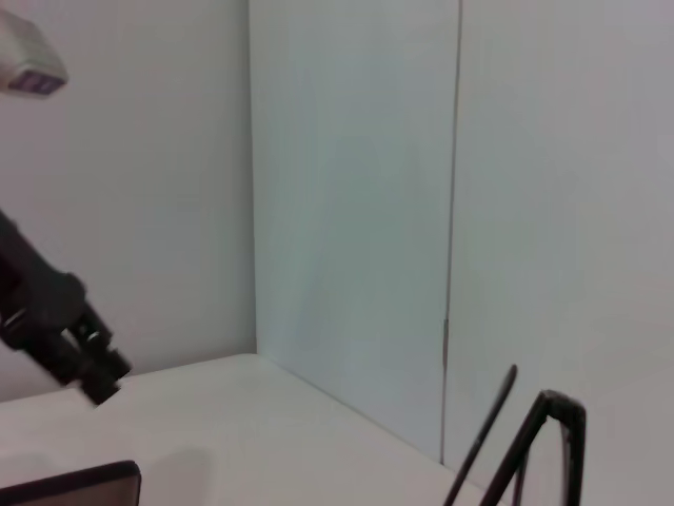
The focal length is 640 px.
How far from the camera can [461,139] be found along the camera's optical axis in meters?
0.620

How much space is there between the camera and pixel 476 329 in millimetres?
630

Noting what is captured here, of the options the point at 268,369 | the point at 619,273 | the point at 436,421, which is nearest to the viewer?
the point at 619,273

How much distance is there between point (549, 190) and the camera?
54.1cm

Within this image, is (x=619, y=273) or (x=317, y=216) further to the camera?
(x=317, y=216)

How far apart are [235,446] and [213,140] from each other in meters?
0.453

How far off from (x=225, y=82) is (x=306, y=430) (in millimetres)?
517

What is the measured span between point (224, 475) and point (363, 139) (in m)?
0.403

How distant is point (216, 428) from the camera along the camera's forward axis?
76.7cm

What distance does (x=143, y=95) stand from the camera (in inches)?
34.71

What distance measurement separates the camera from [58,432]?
0.755 metres

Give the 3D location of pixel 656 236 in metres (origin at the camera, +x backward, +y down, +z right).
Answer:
(-0.475, -0.013, 0.230)

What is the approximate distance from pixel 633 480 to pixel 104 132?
73.5 cm

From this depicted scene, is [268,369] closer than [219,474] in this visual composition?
No

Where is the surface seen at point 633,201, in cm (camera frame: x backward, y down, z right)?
(-48.4, -4.0, 21.7)

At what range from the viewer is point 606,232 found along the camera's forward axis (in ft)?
1.659

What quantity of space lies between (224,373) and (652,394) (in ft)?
1.981

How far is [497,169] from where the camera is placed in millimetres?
585

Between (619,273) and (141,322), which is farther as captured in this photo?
(141,322)

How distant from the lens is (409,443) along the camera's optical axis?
736 millimetres

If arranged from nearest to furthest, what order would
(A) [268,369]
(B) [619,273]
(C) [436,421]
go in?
1. (B) [619,273]
2. (C) [436,421]
3. (A) [268,369]

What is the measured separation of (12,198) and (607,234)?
0.695 m

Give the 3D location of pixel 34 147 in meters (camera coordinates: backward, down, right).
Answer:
(-0.812, -0.136, -0.391)
